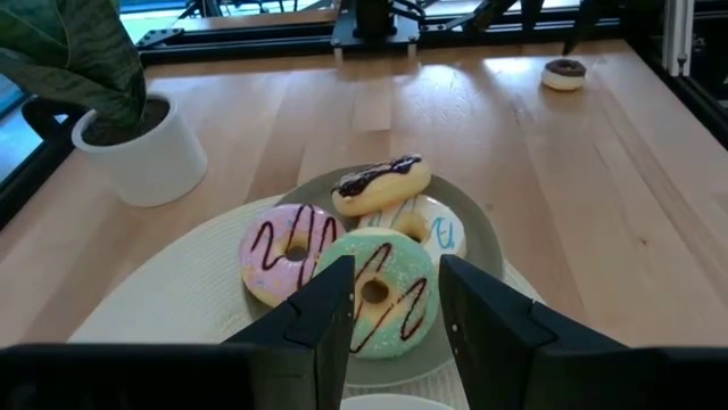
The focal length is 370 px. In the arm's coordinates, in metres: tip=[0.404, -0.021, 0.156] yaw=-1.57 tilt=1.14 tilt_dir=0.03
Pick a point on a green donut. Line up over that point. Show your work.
Green donut: at (395, 283)
Spot straight below the gripper: below the image
Error right in the image ≈ -0.001 m
Error up in the image ≈ 0.063 m
Image right, in the arm's axes = (cos(yaw), sin(yaw)) = (cos(-1.57), sin(-1.57)) = (0.001, -1.000)
Image up, in the arm's axes = (-sin(yaw), cos(yaw)) = (1.000, 0.001)
Move = error right * image right + error up * image up = -0.001 * (0.001, -1.000) + 0.063 * (1.000, 0.001) = (0.063, 0.001) m
Goal = tip + move = (0.404, -0.021) + (0.063, 0.001) = (0.467, -0.020) m
Distance to move = sqrt(0.063^2 + 0.001^2) = 0.063 m
Lined up already (within 0.02 m)? 0.063 >= 0.02, so no
